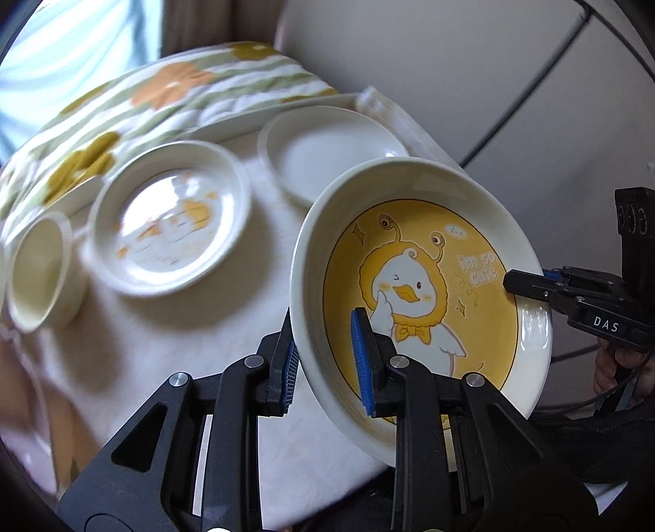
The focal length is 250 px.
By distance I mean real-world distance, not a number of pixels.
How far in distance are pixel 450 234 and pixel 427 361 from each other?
0.09 m

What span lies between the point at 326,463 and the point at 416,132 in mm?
352

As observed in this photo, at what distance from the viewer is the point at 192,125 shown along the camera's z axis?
1.631 feet

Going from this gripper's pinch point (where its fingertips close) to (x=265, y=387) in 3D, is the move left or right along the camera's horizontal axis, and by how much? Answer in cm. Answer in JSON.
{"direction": "left", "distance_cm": 2.0}

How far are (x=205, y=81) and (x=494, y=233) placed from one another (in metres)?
0.83

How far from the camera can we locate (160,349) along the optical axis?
155 millimetres

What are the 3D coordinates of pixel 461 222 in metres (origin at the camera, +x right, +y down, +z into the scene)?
(0.104, -0.023, 0.177)

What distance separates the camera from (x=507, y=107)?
0.40 meters

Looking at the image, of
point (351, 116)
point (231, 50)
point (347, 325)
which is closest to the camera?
point (347, 325)

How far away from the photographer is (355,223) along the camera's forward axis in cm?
14.5

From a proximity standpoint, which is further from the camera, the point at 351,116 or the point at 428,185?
the point at 351,116

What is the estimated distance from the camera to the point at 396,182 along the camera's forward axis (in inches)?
6.09

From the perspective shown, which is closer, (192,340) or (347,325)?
(347,325)

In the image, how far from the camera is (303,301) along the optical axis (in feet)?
0.32

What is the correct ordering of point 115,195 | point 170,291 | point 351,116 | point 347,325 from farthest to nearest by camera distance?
point 351,116 → point 115,195 → point 170,291 → point 347,325

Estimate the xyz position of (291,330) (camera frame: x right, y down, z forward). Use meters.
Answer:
(-0.015, 0.031, 0.096)

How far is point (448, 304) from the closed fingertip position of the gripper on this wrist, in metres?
0.08

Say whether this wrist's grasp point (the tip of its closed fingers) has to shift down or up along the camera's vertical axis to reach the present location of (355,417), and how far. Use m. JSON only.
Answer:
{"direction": "down", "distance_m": 0.033}

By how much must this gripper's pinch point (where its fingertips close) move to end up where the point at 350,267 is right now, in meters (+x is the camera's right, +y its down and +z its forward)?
(0.012, -0.027, 0.004)

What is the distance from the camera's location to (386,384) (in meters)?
0.07

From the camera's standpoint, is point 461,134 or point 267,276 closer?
point 267,276

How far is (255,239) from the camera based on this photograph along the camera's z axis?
218mm

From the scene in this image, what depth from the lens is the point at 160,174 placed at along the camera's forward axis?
216 mm

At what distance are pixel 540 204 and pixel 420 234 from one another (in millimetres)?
557

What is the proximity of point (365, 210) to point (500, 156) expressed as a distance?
569 mm

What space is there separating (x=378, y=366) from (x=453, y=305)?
9.5 cm

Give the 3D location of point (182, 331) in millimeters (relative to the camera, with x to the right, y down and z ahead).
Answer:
(-116, 63, 168)
